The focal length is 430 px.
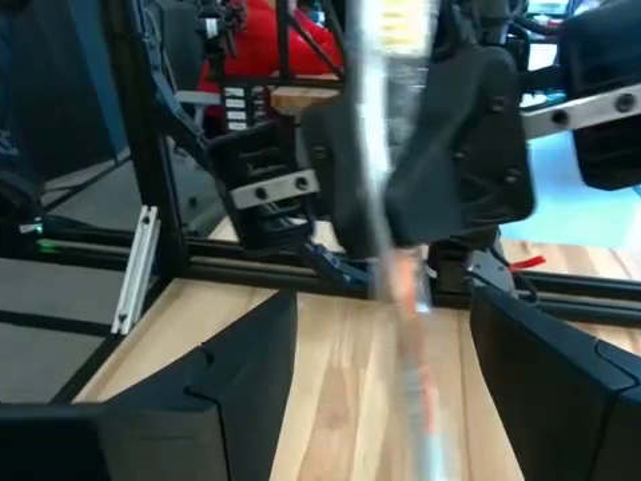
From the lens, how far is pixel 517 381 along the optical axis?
83 millimetres

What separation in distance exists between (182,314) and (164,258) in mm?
85

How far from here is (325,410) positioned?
1.363 feet

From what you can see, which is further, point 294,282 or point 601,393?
point 294,282

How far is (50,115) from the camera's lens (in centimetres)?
275.9

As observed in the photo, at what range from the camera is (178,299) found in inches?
21.98

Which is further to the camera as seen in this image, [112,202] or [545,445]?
[112,202]

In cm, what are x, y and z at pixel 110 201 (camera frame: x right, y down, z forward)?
(-122.8, -23.1, 263.1)

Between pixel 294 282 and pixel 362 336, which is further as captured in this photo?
pixel 294 282

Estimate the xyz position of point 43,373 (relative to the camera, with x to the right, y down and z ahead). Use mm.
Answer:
(-285, 137, 467)

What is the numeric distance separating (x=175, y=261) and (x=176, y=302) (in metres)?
0.058

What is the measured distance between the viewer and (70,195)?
2.702 m

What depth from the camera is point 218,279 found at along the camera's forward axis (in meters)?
0.587

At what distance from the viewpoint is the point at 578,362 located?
0.066 meters

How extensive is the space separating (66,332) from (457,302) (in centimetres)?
46.0

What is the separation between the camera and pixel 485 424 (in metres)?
0.396

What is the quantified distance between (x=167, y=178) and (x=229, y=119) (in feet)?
4.000

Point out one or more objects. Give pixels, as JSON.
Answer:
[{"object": "wrapped toothbrush", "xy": [386, 254]}]
